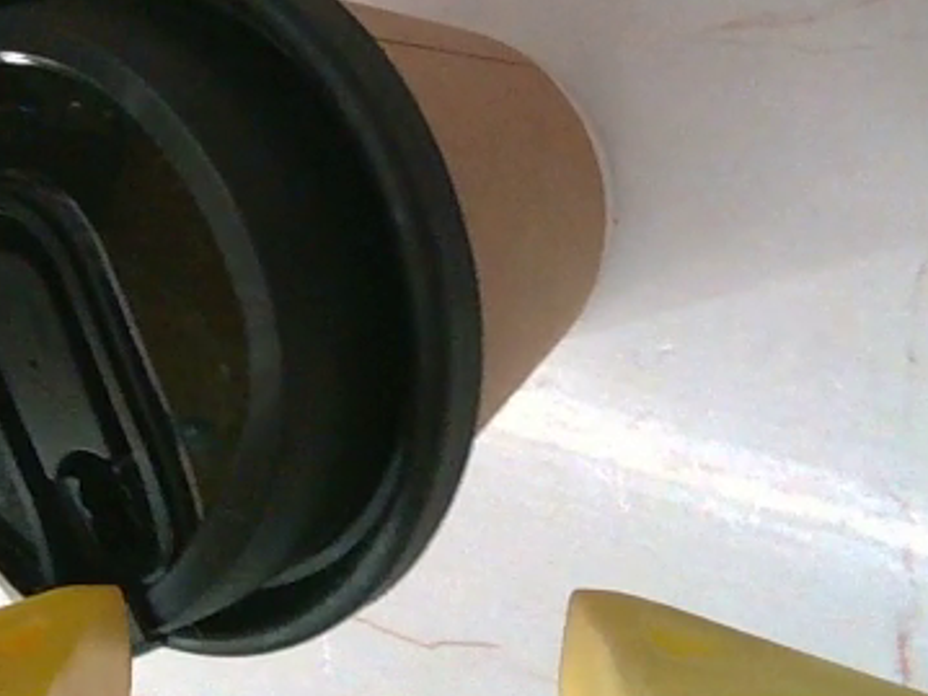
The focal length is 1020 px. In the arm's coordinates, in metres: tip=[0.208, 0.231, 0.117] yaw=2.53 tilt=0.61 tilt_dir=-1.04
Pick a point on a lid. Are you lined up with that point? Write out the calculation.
Lid: at (156, 298)
Where the gripper would land if it went straight down: (394, 594)
Offset right in the picture ≈ -0.021 m
Offset up in the picture ≈ 0.029 m
Picture right, in the arm's axes = (cos(yaw), sin(yaw)) = (cos(2.53), sin(2.53)) = (-0.819, 0.574)
Picture up, in the arm's axes = (-sin(yaw), cos(yaw)) = (-0.574, -0.819)
Move = offset right · picture right + offset up · picture up = -0.021 · (-0.819, 0.574) + 0.029 · (-0.574, -0.819) = (0.001, -0.036) m
New position = tip + move = (0.208, 0.231) + (0.001, -0.036) = (0.209, 0.195) m
Length of the move = √(0.001² + (-0.036)²) = 0.036 m
Lined up (within 0.02 m)? 0.036 ≥ 0.02, so no
